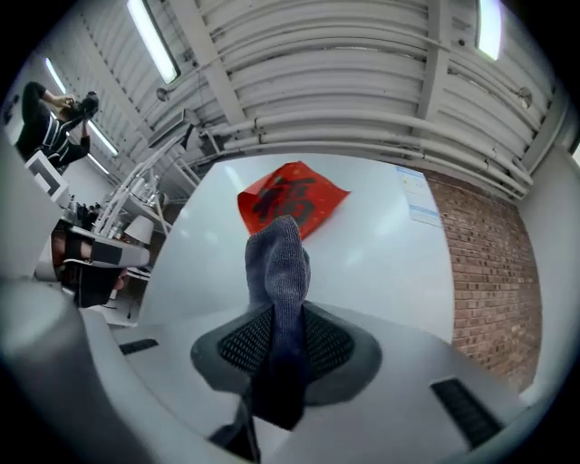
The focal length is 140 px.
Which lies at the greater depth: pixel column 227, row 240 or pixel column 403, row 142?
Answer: Pixel column 403, row 142
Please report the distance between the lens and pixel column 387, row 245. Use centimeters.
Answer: 15.2 centimeters
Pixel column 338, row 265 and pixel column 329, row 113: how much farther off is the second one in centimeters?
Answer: 67.1 centimeters
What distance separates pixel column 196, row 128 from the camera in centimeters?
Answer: 123.3 centimeters
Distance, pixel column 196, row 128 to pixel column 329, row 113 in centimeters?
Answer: 154.6 centimeters
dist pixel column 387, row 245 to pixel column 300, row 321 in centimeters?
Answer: 14.2 centimeters
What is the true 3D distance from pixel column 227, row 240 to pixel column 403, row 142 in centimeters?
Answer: 144.0 centimeters
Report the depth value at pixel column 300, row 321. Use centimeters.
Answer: 9.1 centimeters
